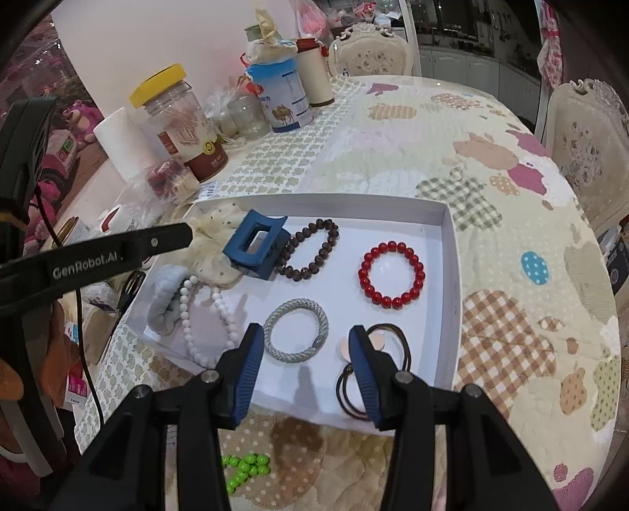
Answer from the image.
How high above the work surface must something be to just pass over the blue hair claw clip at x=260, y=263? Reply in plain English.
Its top is 0.039 m up.
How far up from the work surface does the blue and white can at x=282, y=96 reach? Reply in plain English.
It stands 0.153 m high.
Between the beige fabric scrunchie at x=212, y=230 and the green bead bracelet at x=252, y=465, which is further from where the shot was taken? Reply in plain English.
The beige fabric scrunchie sits farther back.
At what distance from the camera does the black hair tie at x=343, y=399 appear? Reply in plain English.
Around 0.163 m.
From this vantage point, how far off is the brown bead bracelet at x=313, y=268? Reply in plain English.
Maybe 0.231 m.
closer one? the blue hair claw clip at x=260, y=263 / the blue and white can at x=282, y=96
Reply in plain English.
The blue hair claw clip sits closer.
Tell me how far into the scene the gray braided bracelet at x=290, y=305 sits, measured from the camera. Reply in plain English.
It's about 0.218 m away.
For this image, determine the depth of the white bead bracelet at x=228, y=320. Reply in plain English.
I'd say 0.227 m.
